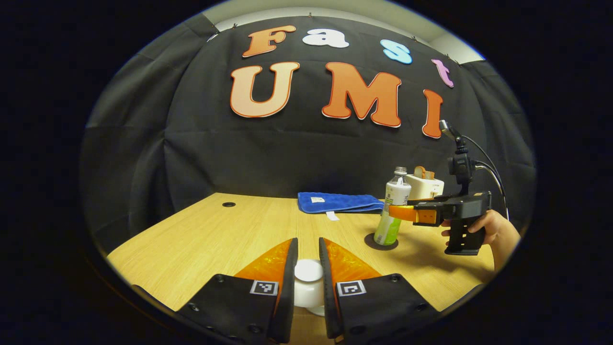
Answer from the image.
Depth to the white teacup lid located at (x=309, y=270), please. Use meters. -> 0.09
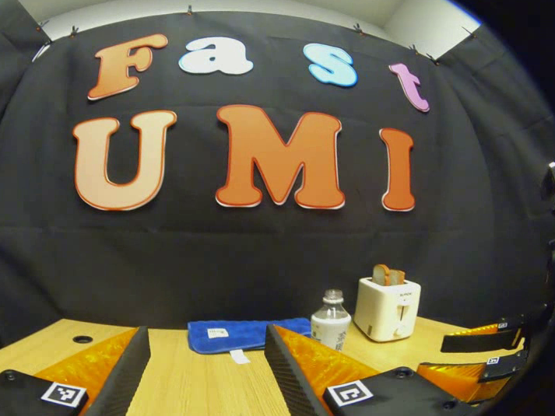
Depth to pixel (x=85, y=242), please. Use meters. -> 0.52
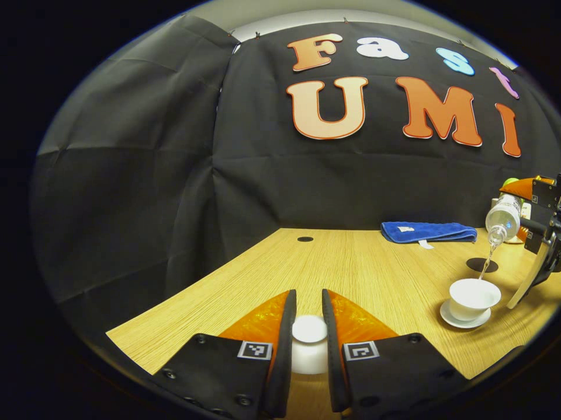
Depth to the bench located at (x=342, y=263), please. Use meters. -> 0.43
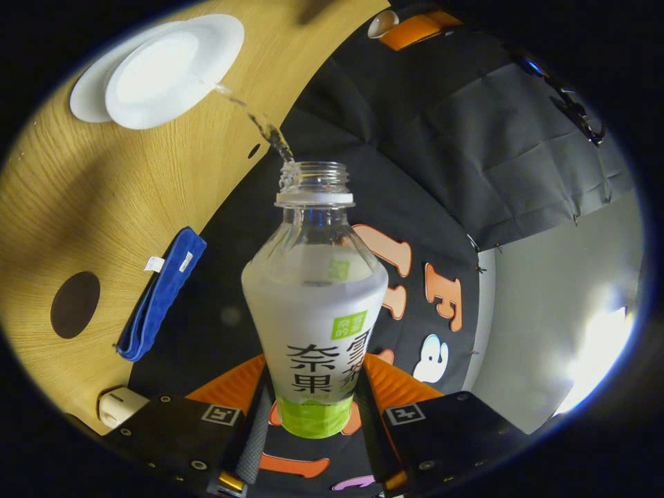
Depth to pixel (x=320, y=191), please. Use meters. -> 0.07
